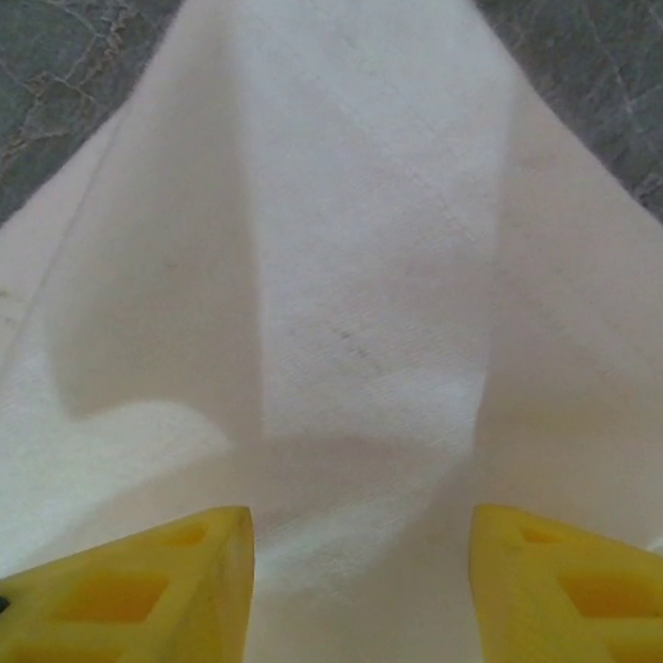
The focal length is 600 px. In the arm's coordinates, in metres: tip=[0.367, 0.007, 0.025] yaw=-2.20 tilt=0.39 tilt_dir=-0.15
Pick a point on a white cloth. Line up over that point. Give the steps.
White cloth: at (334, 290)
Spot straight below the gripper: (372, 506)
Error right in the image: about -0.006 m
Error up in the image: about 0.037 m
Image right, in the arm's axes = (cos(yaw), sin(yaw)) = (cos(-2.20), sin(-2.20)) = (-0.589, -0.808)
Image up, in the arm's axes = (-sin(yaw), cos(yaw)) = (0.808, -0.589)
Move = error right * image right + error up * image up = -0.006 * (-0.589, -0.808) + 0.037 * (0.808, -0.589) = (0.033, -0.017) m
New position = tip + move = (0.367, 0.007) + (0.033, -0.017) = (0.400, -0.010) m
Length of the move = sqrt(0.033^2 + (-0.017)^2) = 0.037 m
Lined up before the move (within 0.02 m)? 0.037 >= 0.02, so no
